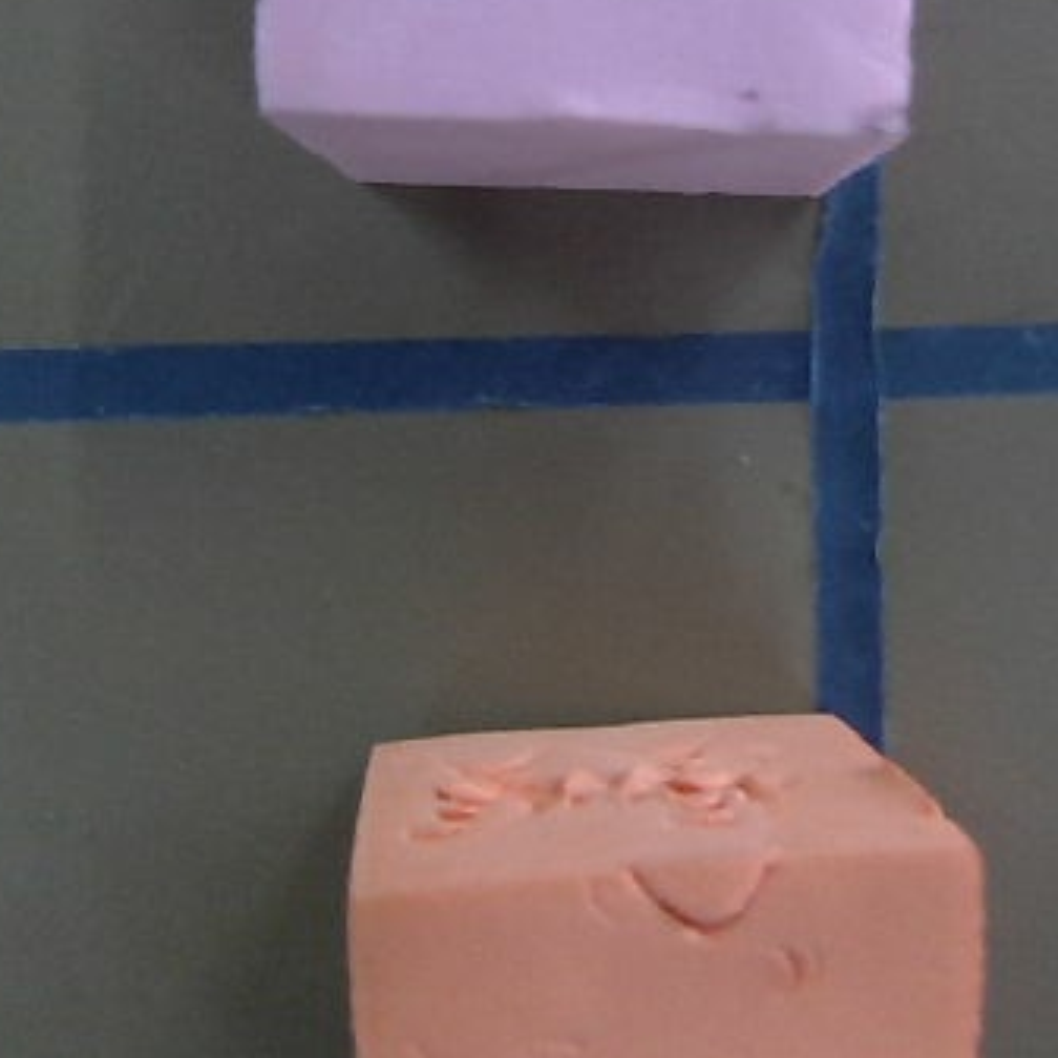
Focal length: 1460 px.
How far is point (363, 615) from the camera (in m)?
0.194
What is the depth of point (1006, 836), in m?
0.202
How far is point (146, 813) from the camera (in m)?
0.192
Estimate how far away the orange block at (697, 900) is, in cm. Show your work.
True size ≈ 5.9 cm
Opposite edges: (347, 900), (984, 900)
Size in pixels = 984 - 347 = 637 px
Distance = focal length × true size / size in pixels = 1460 × 5.9 / 637 = 13.5 cm
